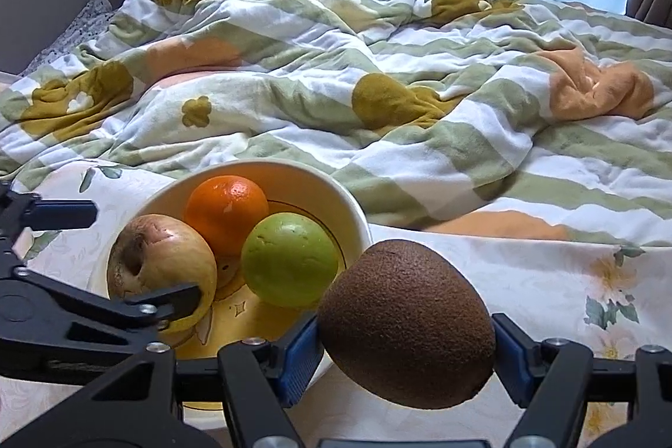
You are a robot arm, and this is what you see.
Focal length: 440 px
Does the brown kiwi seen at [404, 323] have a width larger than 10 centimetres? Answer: no
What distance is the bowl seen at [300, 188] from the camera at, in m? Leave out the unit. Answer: 0.293
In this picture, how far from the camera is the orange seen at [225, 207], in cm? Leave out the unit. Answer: 25.3
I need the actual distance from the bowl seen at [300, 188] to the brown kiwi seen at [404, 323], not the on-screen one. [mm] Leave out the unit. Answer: 202
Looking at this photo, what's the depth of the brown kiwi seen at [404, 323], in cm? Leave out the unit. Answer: 10.9
